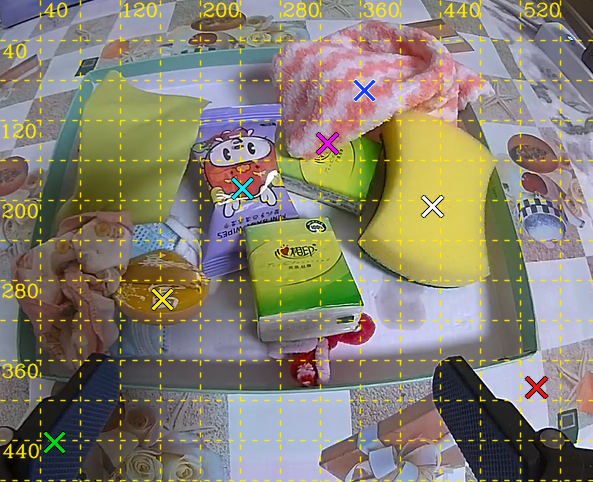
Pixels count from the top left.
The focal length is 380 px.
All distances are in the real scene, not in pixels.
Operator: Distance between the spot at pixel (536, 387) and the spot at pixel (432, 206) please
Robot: 138 mm
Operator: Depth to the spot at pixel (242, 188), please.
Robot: Around 194 mm.
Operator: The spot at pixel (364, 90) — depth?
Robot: 184 mm from the camera.
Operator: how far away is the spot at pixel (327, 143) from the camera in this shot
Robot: Maybe 200 mm.
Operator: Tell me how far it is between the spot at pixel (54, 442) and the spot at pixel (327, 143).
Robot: Somewhere around 182 mm.
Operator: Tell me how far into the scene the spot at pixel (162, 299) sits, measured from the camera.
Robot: Maybe 172 mm.
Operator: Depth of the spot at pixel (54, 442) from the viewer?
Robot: 63 mm.
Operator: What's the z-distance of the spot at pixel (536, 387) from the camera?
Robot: Maybe 194 mm.
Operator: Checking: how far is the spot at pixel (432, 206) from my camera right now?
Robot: Around 195 mm.
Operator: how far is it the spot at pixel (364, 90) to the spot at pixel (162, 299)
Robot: Estimated: 147 mm.
